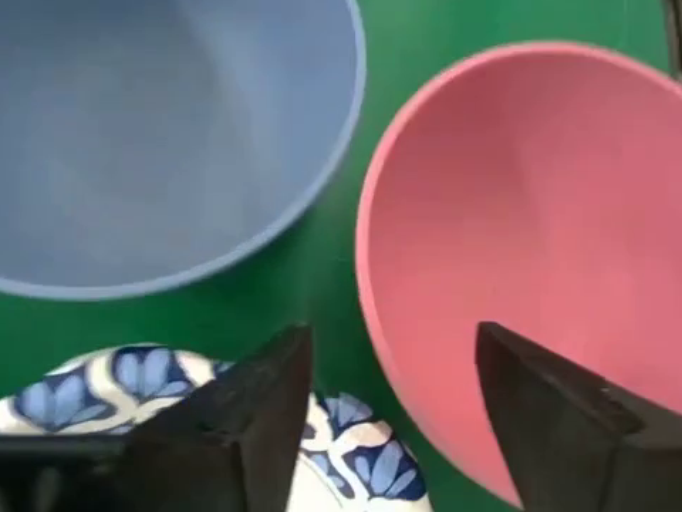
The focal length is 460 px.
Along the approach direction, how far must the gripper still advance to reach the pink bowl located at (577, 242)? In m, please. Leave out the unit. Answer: 0.100
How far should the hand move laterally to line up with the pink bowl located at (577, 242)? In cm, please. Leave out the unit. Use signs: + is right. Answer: 9.0
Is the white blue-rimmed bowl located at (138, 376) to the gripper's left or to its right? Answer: left
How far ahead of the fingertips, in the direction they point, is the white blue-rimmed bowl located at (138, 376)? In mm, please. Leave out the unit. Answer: 18
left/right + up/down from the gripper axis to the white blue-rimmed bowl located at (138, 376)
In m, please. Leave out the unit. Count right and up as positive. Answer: (-0.073, -0.022)
